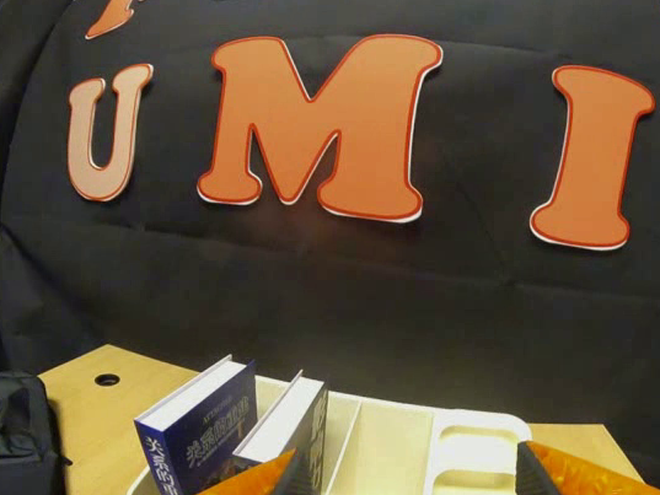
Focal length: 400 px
1. What depth would a depth sensor at the camera report for the spot at 87,378, in inches? Just the number.
26.0
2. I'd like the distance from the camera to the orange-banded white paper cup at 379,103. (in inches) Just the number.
Not visible
3. Find the distance between the spot at 96,195 and the camera. (in inches) Just the number.
28.3
4. Where in the image do you see a blue book, and how far from the camera (in inches)?
199,430, 11.3 inches
